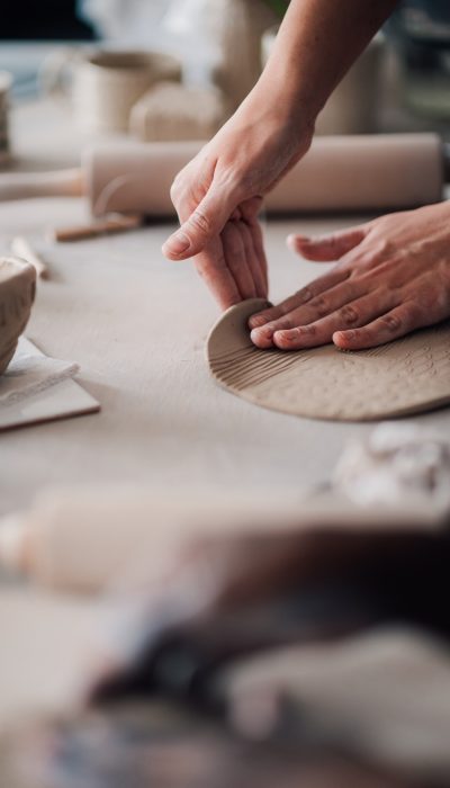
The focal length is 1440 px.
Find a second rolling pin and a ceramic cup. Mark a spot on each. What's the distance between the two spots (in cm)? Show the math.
Second rolling pin: at (297, 191), depth ≈ 108.4 cm
Ceramic cup: at (107, 83), depth ≈ 128.2 cm
Offset across the image ≈ 20.2 cm
Depth offset = 128.2 - 108.4 = 19.8 cm
Distance = sqrt(offset across the image^2 + depth offset^2) = sqrt(20.2^2 + 19.8^2) = 28.3 cm
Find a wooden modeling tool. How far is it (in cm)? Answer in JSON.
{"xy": [97, 229], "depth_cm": 106.0}
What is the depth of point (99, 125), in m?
1.319
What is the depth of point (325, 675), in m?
0.613
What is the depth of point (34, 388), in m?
0.810
